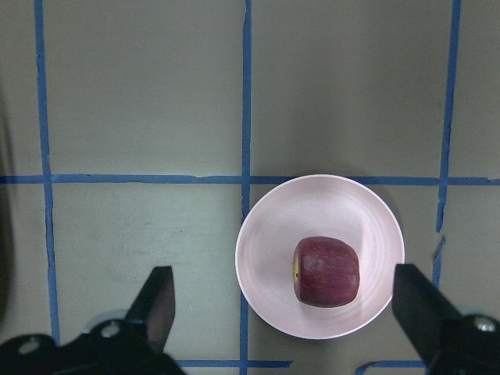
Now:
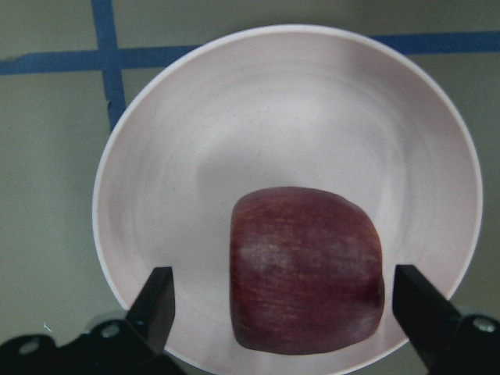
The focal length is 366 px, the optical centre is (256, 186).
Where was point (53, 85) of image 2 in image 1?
[220, 188]
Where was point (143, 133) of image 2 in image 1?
[259, 211]
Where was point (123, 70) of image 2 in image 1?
[250, 185]
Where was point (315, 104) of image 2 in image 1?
[331, 203]
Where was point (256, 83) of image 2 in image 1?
[307, 193]
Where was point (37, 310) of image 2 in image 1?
[187, 297]
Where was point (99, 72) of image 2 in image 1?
[240, 184]
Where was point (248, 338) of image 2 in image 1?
[305, 293]
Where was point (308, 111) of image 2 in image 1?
[328, 206]
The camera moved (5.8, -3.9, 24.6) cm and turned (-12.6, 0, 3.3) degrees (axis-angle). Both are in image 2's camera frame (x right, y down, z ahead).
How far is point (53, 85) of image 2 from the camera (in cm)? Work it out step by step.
Match in image 1: (220, 188)
Lens distortion: small
Corrected for the turn = (220, 188) rotated by (12.6, 0, -3.3) degrees = (217, 108)
Parallax in x = 217 - 53 = 164 px
Pixels from centre = 217 - 256 = -39 px
Depth = (focal length × move right - pixels from centre × move ahead) / parallax = (366 × 5.8 - (-39) × 24.6) / 164 = (2122.8 - (-959.4)) / 164 = 3082.2 / 164 = 18.8 cm
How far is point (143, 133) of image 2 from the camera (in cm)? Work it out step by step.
Match in image 1: (259, 211)
Lens distortion: small
Corrected for the turn = (259, 211) rotated by (12.6, 0, -3.3) degrees = (258, 130)
Parallax in x = 258 - 143 = 115 px
Pixels from centre = 258 - 256 = 2 px
Depth = (focal length × move right - pixels from centre × move ahead) / parallax = (366 × 5.8 - 2 × 24.6) / 115 = (2122.8 - 49.2) / 115 = 2073.6 / 115 = 18.0 cm
